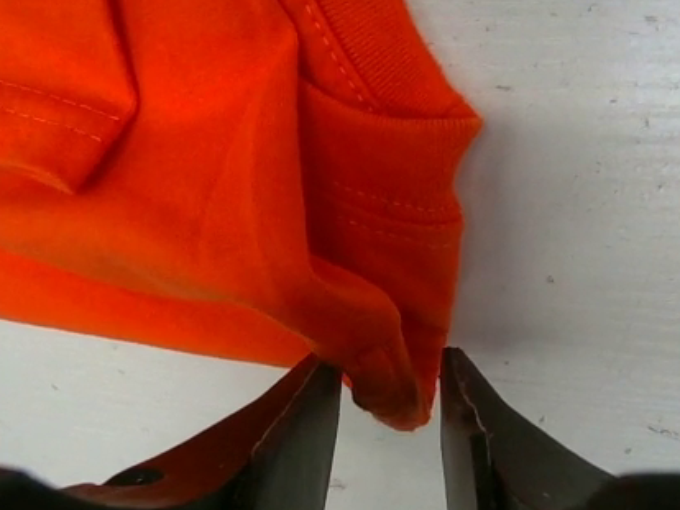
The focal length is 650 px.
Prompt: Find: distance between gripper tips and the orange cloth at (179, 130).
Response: 6.8cm

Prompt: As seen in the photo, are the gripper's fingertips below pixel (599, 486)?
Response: no

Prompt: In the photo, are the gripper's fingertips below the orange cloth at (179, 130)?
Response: yes

